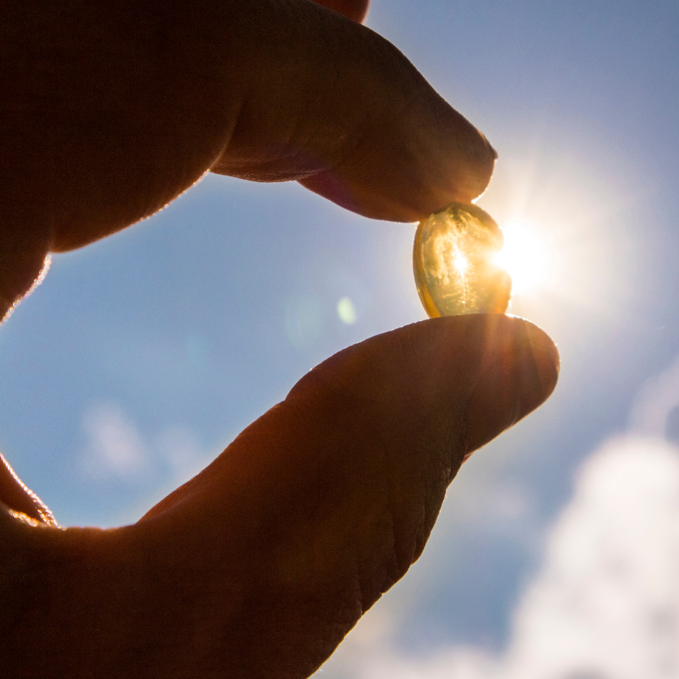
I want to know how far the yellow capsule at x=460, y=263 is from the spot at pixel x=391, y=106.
The distance is about 2.2 cm.
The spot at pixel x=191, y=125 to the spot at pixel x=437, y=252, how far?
3.8 cm
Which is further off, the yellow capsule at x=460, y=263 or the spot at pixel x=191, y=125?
The yellow capsule at x=460, y=263 is further.
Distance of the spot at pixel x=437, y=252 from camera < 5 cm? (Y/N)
N.
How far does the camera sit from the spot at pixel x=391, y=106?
It's 7.2 cm away.
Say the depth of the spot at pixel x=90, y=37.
About 5.1 cm.
